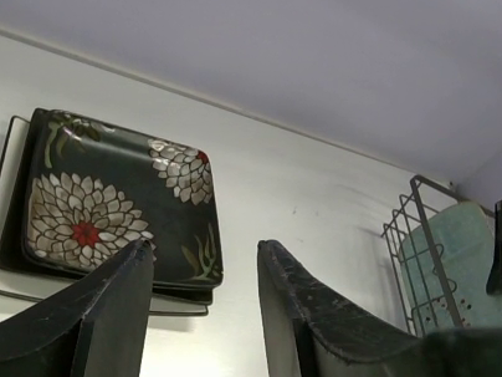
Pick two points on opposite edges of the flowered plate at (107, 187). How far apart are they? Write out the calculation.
True size ≈ 19.4 cm
Edge pixels: (25, 185), (215, 213)
Size in the image = sqrt((215 - 25)^2 + (213 - 185)^2) = 192 px
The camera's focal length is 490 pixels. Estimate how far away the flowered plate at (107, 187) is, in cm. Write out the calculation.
Depth = focal length * true size / size in the image = 490 * 19.4 / 192 = 49.5 cm
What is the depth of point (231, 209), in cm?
62.7
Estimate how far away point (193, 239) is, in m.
0.50
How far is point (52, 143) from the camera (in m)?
0.48
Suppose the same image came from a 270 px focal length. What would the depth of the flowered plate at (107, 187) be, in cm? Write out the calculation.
Depth = focal length * true size / size in the image = 270 * 19.4 / 192 = 27.3 cm
